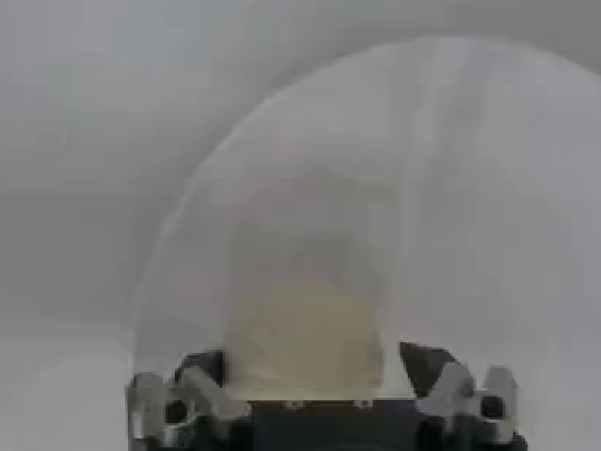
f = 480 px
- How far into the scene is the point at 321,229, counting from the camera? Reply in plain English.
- The point at 321,229 sits about 23.7 centimetres away.
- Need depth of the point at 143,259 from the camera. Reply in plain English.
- The point at 143,259 sits about 23.3 centimetres away.
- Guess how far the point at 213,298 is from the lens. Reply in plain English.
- About 22.6 centimetres.
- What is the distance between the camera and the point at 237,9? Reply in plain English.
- That's 23.9 centimetres.
